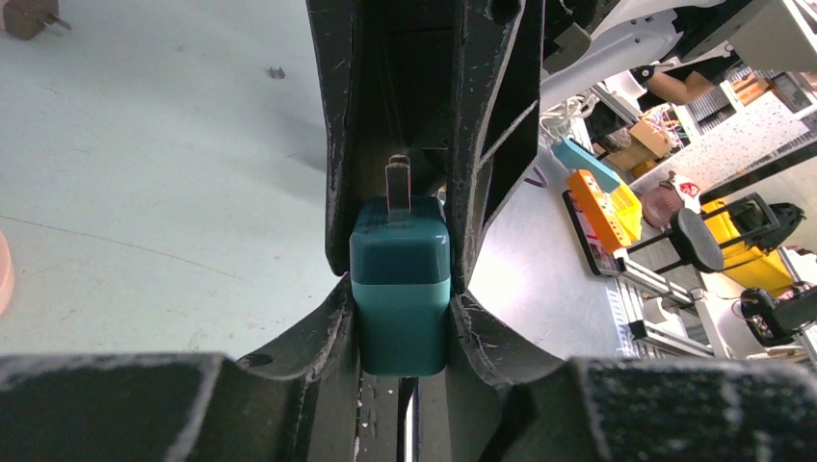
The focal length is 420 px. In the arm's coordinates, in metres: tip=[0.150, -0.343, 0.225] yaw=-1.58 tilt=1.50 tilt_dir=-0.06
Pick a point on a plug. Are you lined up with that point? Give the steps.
Plug: pixel (29, 21)
Spot straight below the gripper: (404, 281)
Gap right in the picture ~ -0.216 m
Gap up in the picture ~ 0.243 m
Picture right, in the arm's axes = (cos(yaw), sin(yaw)) = (cos(-1.58), sin(-1.58)) = (-0.009, -1.000)
Picture up, in the arm's axes = (-sin(yaw), cos(yaw)) = (1.000, -0.009)
Move = gap right * picture right + gap up * picture up = -0.216 * (-0.009, -1.000) + 0.243 * (1.000, -0.009) = (0.245, 0.214) m
New position = tip + move = (0.150, -0.343) + (0.245, 0.214) = (0.395, -0.129) m
Length of the move = sqrt(0.245**2 + 0.214**2) = 0.325 m
Lined up (within 0.02 m)? 0.325 >= 0.02, so no
